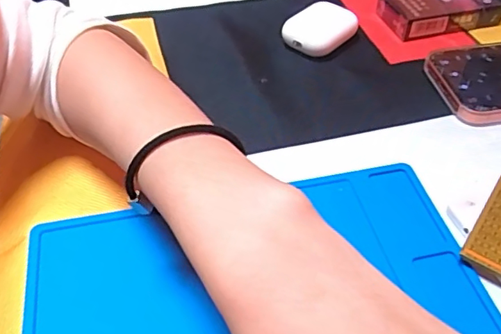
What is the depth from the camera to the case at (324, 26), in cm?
42.3
